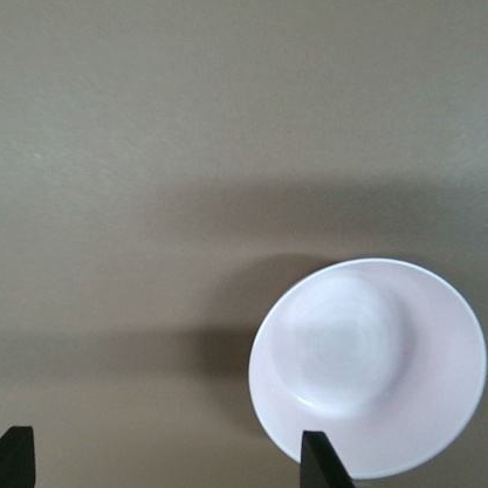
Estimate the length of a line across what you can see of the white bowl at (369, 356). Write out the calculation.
Physical size: about 11.7 cm
Edge pixels: (258, 333), (478, 399)
Size in the image = sqrt((478 - 258)^2 + (399 - 333)^2) = 230 px
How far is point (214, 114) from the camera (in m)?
0.246
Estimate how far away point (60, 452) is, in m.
0.289
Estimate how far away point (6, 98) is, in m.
0.248
